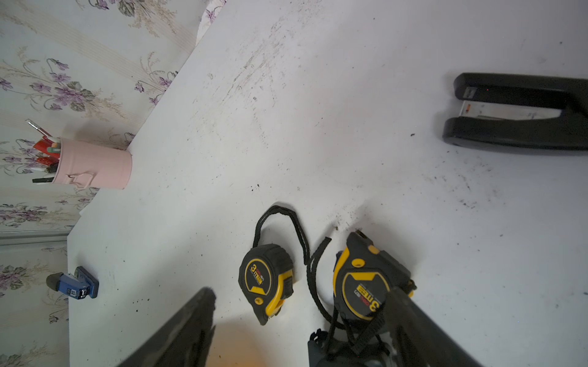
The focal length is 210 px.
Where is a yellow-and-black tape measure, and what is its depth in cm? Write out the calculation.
Location: (266, 270)
Edges: (245, 255), (293, 273)
Size in pixels = sqrt((293 - 245)**2 + (273 - 255)**2) = 51 px
Actual size ~ 5.7 cm
Depth = focal length * actual size / size in pixels = 210 * 5.7 / 51 = 23.5 cm
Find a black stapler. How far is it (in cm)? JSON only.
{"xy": [527, 112], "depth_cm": 14.1}
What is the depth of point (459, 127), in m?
0.156
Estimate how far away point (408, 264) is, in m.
0.186
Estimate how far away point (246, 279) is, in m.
0.234
